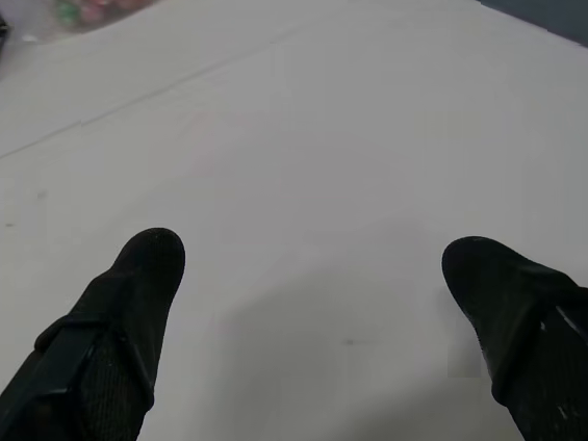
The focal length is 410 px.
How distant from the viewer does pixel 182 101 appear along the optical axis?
0.967 ft

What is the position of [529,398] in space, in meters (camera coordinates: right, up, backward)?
(0.042, -0.032, -0.074)

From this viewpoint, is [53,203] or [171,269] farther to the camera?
[53,203]

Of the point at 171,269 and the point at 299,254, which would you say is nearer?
the point at 171,269

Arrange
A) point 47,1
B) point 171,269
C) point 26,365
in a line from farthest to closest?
point 47,1
point 171,269
point 26,365

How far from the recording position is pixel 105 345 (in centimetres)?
6.2

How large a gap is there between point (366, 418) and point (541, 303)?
0.067 m

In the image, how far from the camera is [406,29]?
0.289 m

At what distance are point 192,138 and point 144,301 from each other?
0.194m

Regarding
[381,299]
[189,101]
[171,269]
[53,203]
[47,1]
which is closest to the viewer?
[171,269]

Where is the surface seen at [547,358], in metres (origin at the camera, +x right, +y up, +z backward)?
(0.043, -0.023, -0.070)

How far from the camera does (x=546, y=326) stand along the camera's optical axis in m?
0.070

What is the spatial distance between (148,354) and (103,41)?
0.446 metres

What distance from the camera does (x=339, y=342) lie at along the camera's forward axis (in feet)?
0.451

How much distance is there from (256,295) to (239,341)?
0.021m

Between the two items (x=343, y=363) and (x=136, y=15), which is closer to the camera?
(x=343, y=363)

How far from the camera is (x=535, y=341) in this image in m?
0.072

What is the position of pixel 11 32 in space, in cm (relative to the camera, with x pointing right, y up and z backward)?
(-37.8, 25.3, -53.1)

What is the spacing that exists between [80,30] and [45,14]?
43 mm

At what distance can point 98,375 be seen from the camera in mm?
60

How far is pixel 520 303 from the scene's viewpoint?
7.5 centimetres

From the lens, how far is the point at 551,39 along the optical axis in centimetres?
28.7
